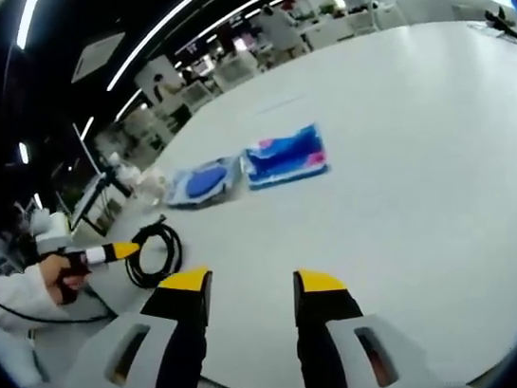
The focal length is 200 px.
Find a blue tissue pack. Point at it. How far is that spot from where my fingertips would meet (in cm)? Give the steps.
Where the fingertips would meet: at (265, 258), depth ≈ 12.8 cm
Blue tissue pack: at (277, 161), depth ≈ 31.1 cm
Forward = object depth - fingertip depth = 31.1 - 12.8 = 18.3 cm
Right of the fingertips ≈ 3.4 cm
Down from the fingertips ≈ -7.8 cm
Straight-line distance = √(forward² + right² + down²) = √(18.3² + 3.4² + (-7.8)²) = 20.2 cm
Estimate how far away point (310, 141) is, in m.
0.280
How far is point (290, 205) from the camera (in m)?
0.249
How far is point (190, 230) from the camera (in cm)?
33.0
